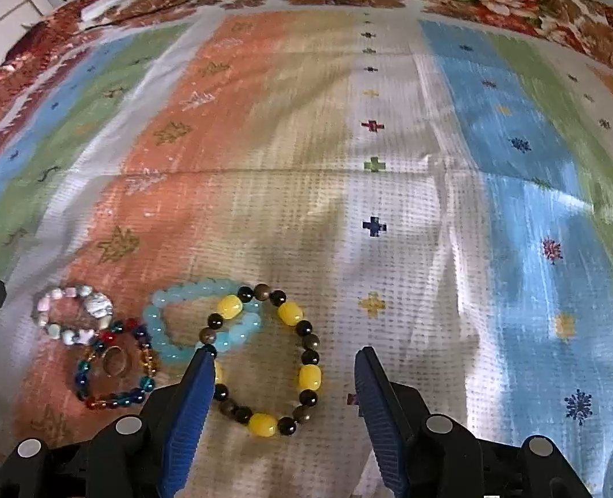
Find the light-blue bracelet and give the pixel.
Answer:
(203, 323)

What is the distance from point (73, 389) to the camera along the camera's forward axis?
0.18 meters

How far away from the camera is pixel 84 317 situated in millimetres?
212

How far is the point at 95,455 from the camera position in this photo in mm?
58

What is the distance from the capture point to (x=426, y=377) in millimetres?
175

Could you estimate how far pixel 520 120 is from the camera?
0.30 metres

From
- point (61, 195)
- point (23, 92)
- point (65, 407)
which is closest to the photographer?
point (65, 407)

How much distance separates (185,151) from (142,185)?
51 millimetres

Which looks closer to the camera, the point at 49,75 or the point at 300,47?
the point at 300,47

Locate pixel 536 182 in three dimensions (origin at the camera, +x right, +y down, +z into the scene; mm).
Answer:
(194, -59, 248)

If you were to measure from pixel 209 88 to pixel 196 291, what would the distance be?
26.5cm

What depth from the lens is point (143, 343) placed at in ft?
0.65

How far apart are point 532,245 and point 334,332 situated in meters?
0.16

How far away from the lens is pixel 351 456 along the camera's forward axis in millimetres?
150

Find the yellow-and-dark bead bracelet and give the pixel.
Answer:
[269,361]

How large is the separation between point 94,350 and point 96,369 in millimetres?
13

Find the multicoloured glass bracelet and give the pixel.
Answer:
(117, 372)

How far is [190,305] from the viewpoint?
0.21 meters

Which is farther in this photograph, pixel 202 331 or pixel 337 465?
pixel 202 331

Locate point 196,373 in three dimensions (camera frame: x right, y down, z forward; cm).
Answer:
(-3.3, 3.8, 9.9)
